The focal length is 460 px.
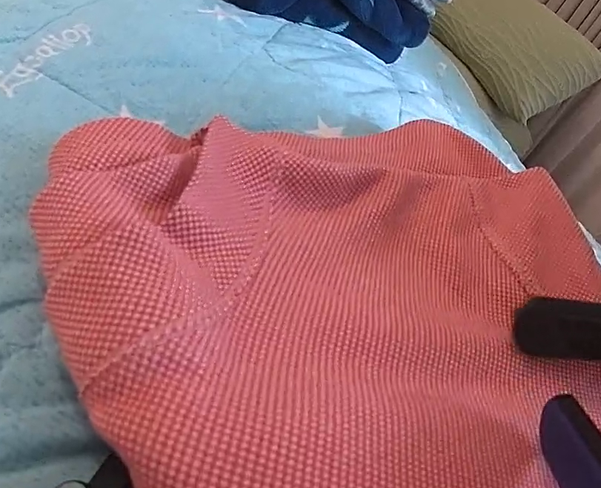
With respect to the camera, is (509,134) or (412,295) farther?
(509,134)

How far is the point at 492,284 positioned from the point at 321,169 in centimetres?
6.5

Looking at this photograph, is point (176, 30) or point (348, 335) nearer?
point (348, 335)

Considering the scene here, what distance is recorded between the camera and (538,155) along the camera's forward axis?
1.024 metres

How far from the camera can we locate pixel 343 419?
86mm

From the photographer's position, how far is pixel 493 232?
14.8cm

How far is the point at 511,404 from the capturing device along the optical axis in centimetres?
10.5

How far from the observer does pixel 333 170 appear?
0.472 feet

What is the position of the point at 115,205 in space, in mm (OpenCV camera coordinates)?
(-41, -9, 96)

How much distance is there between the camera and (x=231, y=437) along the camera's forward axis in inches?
2.97

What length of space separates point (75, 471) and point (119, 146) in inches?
3.07

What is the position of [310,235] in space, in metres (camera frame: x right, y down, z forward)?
(0.003, -0.002, 0.127)

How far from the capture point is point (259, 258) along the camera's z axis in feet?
0.368

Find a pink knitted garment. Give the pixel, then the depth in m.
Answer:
[319, 329], 0.104 m

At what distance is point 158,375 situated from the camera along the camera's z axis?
7.9 centimetres

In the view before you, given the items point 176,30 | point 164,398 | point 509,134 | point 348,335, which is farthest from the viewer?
point 509,134

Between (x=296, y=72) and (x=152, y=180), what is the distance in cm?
14.8
